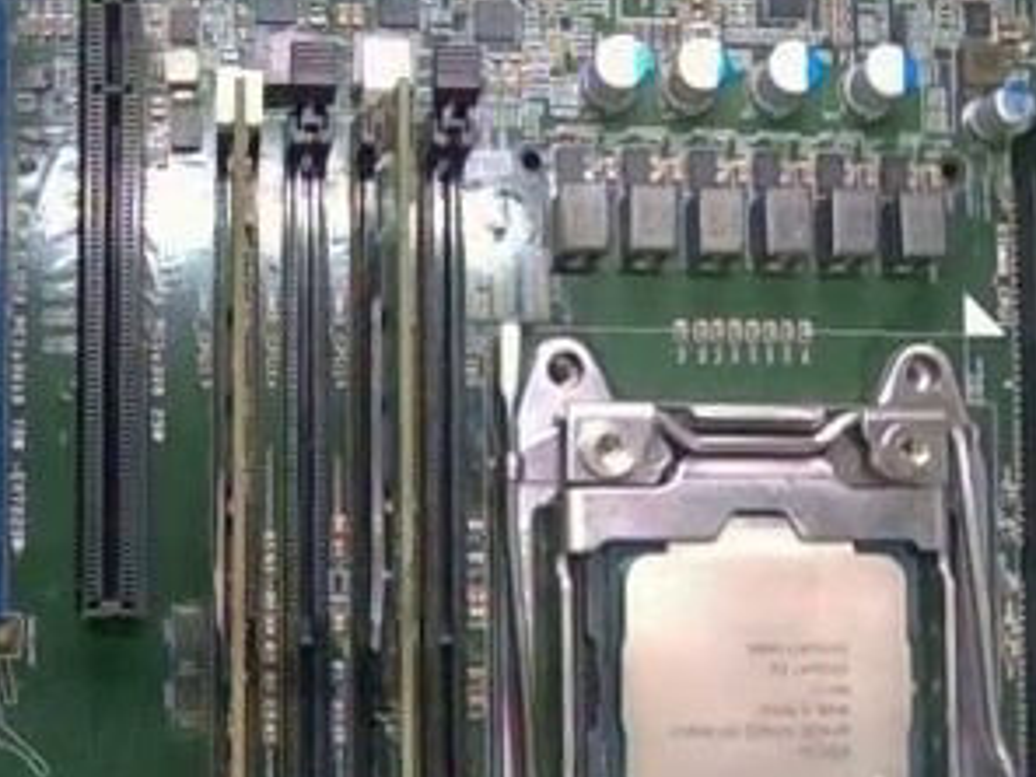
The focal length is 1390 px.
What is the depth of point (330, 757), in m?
0.204
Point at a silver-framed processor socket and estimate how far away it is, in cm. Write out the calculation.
Pixel: (764, 680)
Opposite edges: (495, 680), (999, 665)
Apparent size = sqrt((999 - 495)^2 + (680 - 665)^2) = 504 px
Real size ≈ 7.6 cm
Distance from the camera = focal length * real size / apparent size = 1390 * 7.6 / 504 = 21.0 cm
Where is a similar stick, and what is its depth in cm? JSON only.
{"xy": [239, 575], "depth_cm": 20.4}
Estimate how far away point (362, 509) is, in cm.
20.6
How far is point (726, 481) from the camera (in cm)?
20.5
